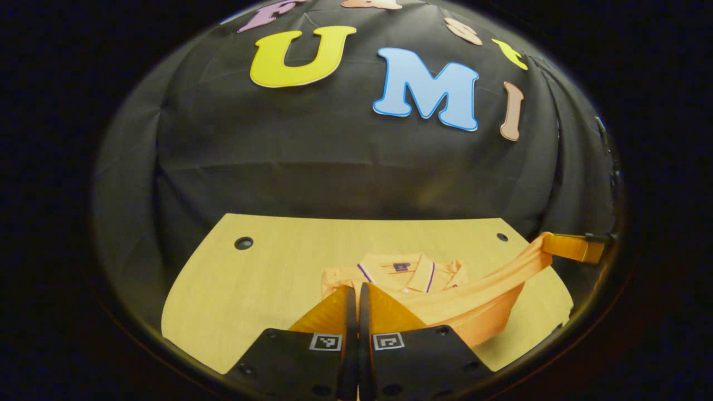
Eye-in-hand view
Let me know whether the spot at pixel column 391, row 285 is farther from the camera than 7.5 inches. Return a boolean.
true
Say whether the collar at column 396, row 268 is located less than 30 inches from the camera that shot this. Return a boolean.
true
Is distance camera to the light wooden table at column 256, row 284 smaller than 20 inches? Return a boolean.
true
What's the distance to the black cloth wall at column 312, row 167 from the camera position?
It's about 21.5 inches away.
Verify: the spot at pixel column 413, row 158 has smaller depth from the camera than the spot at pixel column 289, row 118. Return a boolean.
false
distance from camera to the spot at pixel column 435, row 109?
About 18.6 inches.
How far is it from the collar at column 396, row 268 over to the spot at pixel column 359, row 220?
That's roughly 9.4 inches.
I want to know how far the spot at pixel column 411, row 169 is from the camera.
That's 22.3 inches.
